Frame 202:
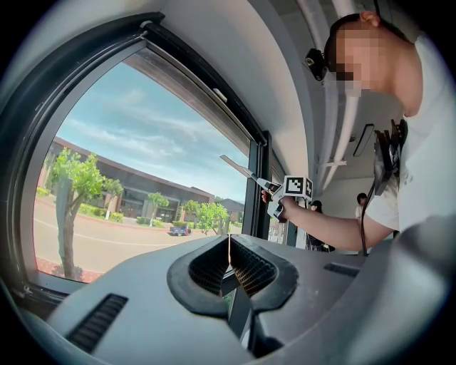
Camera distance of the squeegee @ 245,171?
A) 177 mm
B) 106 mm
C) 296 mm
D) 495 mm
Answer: D)
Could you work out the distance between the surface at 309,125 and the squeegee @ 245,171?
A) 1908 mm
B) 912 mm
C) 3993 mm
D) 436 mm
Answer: B)
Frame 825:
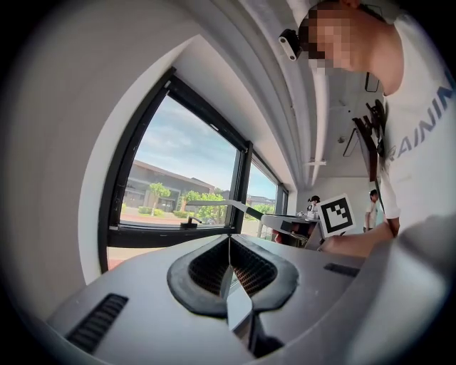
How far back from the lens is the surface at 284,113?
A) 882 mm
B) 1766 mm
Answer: A)
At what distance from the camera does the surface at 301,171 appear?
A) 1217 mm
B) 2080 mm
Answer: B)
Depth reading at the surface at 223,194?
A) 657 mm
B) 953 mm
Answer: B)
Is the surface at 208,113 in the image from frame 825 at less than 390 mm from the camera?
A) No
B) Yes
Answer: A)
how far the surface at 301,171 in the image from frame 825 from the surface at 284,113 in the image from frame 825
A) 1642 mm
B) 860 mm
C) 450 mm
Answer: A)
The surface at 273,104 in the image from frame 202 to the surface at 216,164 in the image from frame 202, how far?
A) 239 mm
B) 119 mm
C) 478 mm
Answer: C)
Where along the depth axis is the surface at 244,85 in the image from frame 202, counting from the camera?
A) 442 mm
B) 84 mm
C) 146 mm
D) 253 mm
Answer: A)
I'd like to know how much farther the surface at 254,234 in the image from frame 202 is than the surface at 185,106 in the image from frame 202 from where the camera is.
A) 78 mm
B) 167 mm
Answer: B)
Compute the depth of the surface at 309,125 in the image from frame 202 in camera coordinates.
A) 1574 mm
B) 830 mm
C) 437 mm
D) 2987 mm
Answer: B)
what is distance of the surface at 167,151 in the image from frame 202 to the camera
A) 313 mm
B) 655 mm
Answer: A)
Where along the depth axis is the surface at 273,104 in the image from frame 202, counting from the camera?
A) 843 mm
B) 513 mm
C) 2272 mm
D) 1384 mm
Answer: B)
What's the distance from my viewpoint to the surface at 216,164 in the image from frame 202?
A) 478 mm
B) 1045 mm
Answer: A)
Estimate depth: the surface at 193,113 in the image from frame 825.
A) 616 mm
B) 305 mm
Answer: A)
